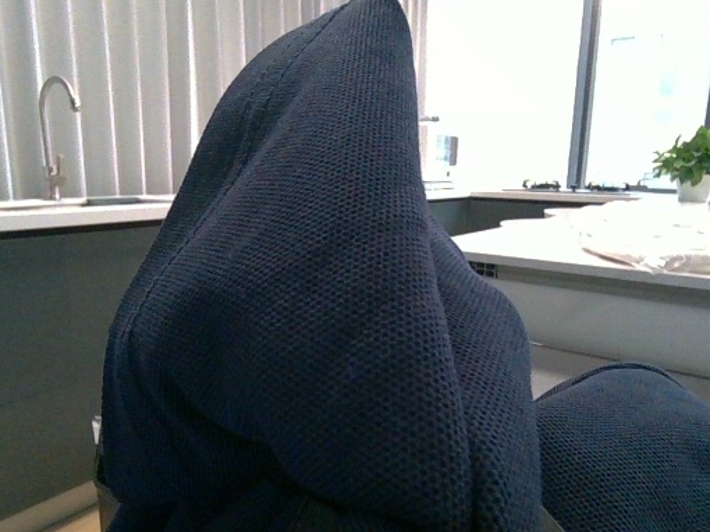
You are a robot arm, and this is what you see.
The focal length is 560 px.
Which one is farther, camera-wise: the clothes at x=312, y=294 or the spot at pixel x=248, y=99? The spot at pixel x=248, y=99
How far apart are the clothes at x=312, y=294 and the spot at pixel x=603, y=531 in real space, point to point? 7 cm
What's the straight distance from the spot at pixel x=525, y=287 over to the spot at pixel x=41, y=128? 154 cm
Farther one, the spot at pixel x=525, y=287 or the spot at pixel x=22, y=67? The spot at pixel x=22, y=67
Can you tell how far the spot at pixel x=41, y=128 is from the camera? 166 cm
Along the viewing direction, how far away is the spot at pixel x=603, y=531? 10 cm
